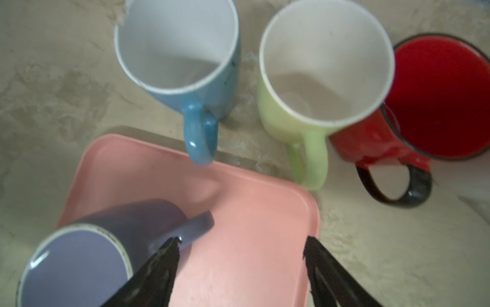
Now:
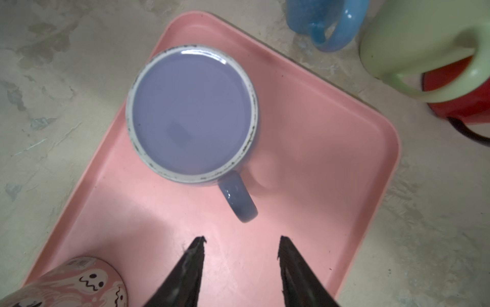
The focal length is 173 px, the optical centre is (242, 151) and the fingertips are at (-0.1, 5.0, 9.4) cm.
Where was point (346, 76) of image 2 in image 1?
[257, 148]
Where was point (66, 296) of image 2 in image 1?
out of view
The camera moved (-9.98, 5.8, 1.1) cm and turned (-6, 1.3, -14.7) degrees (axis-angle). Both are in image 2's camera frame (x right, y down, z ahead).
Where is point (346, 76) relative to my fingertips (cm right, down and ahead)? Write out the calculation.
Same point in image 1: (257, 148)
Lens distortion: small
Corrected for the turn = (257, 148) rotated by (6, -1.3, 14.7) degrees = (256, 133)
Disparity in x = 256 - 346 = -90 px
Pixels from centre = 256 - 242 = 14 px
Depth = (focal length · move right - pixels from centre · move ahead) / disparity = (173 · (-9.98) - 14 · 1.1) / (-90) = (-1726.54 - 15.4) / (-90) = -1741.94 / (-90) = 19.4 cm
Right of the camera ≈ 11.8 cm
Down from the camera ≈ -7.8 cm
From the fingertips = (right, down, depth) - fingertips = (11.8, -7.8, 19.4) - (-0.1, 5.0, 9.4) = (11.9, -12.8, 10.0) cm
Between the fingers? no
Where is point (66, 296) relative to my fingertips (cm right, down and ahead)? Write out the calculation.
Same point in image 1: out of view, so can't triangulate
Estimated depth ≈ 13.1 cm
Right of the camera ≈ -13.4 cm
Down from the camera ≈ 10.3 cm
From the fingertips = (right, down, depth) - fingertips = (-13.4, 10.3, 13.1) - (-0.1, 5.0, 9.4) = (-13.3, 5.3, 3.7) cm
Between the fingers? no
